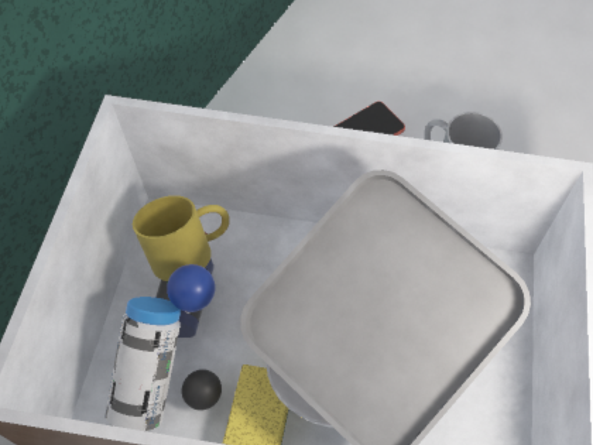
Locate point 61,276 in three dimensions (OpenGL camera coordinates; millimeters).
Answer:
(-264, -60, -805)

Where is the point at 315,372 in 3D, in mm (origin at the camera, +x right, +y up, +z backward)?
(22, -165, -770)

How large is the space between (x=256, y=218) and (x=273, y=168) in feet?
0.42

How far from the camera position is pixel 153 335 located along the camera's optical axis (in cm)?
81.7

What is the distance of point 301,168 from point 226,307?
0.22m

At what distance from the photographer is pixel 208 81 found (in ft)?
4.52

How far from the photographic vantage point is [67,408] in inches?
34.57

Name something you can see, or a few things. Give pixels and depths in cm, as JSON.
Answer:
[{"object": "sponge", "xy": [256, 413], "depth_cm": 85.2}, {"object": "ball", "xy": [201, 389], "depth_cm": 86.1}, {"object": "mug", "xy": [177, 243], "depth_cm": 86.1}, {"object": "tray", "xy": [384, 315], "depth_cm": 76.7}]

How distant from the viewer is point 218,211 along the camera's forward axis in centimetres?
89.7

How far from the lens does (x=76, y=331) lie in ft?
2.86

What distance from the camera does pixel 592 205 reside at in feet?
2.57

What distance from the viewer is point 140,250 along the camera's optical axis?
3.327ft

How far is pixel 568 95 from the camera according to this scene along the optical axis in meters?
1.15

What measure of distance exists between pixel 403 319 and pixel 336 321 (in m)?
0.07
